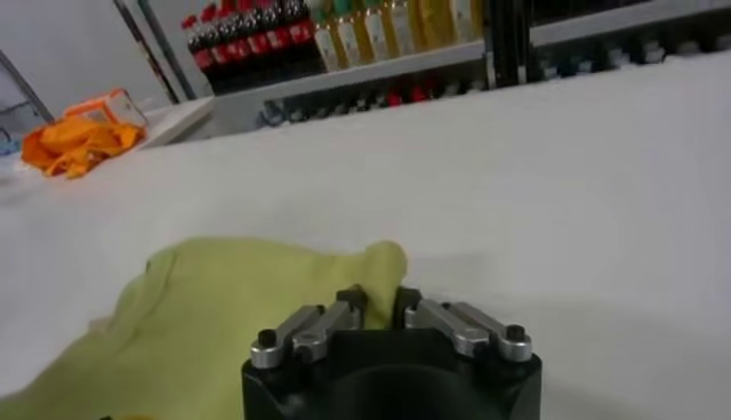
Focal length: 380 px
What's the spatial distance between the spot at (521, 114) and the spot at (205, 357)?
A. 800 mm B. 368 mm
B
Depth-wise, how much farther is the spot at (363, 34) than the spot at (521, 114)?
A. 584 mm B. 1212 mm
A
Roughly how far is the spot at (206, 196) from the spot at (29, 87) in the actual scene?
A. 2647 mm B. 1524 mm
A
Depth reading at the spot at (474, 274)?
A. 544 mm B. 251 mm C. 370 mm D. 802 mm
B
